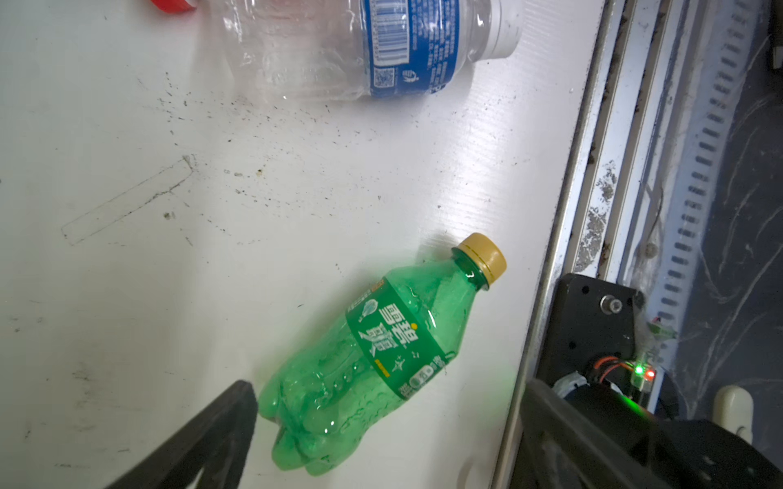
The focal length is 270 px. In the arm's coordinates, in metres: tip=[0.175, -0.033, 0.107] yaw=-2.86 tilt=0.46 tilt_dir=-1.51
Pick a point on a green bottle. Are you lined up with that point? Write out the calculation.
Green bottle: at (392, 342)
Going straight down, the gripper lands at: (382, 350)
Offset right in the image ~ 0.005 m
Offset up in the image ~ 0.004 m
Image right, in the arm's axes = (cos(yaw), sin(yaw)) = (cos(-2.86), sin(-2.86)) = (-0.961, -0.278)
Image up, in the arm's axes = (-sin(yaw), cos(yaw)) = (0.278, -0.961)
Move = offset right * image right + offset up * image up = 0.005 * (-0.961, -0.278) + 0.004 * (0.278, -0.961) = (-0.004, -0.005) m
New position = tip + move = (0.175, -0.033) + (-0.004, -0.005) = (0.171, -0.038) m
Length of the move = sqrt((-0.004)**2 + (-0.005)**2) = 0.006 m
Lined up (within 0.02 m)? 0.006 < 0.02, so yes
